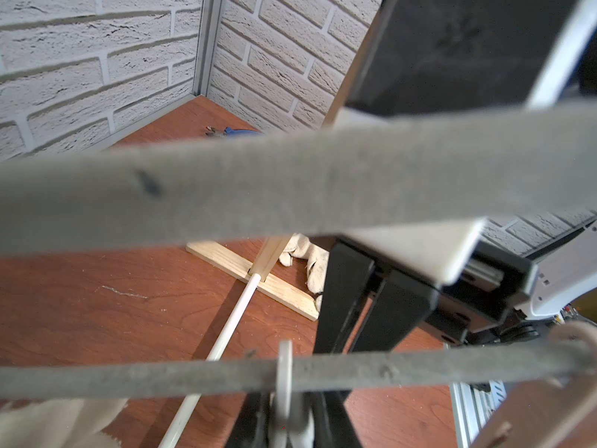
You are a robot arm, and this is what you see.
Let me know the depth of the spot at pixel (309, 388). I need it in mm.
77 millimetres

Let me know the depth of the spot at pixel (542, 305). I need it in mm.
397 millimetres

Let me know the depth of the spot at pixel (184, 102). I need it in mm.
614 millimetres

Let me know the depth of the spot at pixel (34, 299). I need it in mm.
266 millimetres

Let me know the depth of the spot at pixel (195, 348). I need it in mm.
303 millimetres

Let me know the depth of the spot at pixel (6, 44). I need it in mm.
276 millimetres

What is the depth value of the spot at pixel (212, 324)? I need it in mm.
327 millimetres

